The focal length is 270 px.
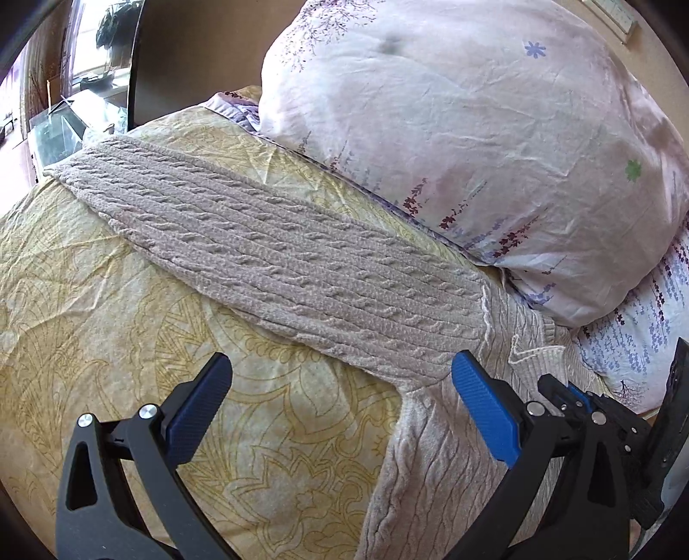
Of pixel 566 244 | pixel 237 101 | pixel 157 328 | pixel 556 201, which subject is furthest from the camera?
pixel 237 101

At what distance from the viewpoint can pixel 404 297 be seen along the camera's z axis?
18.4cm

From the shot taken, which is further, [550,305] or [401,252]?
[550,305]

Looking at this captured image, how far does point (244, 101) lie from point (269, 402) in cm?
36.3

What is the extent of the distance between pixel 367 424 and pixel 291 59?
0.309 meters

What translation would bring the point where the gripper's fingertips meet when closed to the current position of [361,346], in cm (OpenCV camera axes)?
(1.0, 0.1, 1.1)

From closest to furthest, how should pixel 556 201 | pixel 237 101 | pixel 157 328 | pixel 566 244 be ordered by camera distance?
1. pixel 157 328
2. pixel 556 201
3. pixel 566 244
4. pixel 237 101

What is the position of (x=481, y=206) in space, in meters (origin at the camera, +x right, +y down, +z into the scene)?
(0.119, -0.064, 0.198)

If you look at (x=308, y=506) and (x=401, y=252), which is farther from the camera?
(x=401, y=252)

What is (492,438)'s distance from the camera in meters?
0.066

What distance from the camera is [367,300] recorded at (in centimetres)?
17.1

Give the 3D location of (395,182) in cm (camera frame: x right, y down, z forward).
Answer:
(4.6, -8.6, 21.7)

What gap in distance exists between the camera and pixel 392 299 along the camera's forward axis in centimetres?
18.0

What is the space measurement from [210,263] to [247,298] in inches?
1.36

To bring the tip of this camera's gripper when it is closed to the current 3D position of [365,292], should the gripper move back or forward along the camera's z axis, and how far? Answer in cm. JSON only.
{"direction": "forward", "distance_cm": 4.4}

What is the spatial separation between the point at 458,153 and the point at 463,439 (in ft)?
0.675

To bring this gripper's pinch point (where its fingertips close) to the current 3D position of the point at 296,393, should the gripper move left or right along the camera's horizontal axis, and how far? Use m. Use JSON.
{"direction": "left", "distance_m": 0.023}

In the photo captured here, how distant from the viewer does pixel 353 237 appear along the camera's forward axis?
205mm

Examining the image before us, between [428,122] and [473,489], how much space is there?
26.7cm

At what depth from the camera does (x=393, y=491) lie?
0.103 m

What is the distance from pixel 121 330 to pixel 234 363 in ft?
0.223

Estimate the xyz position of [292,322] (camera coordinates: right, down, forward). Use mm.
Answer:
(-27, 22, 138)

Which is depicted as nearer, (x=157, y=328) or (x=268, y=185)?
(x=157, y=328)

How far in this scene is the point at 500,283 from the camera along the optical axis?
267 millimetres

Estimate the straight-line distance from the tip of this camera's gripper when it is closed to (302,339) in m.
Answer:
0.022

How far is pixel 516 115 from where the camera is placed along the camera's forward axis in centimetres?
13.6

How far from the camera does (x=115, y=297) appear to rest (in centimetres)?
11.0
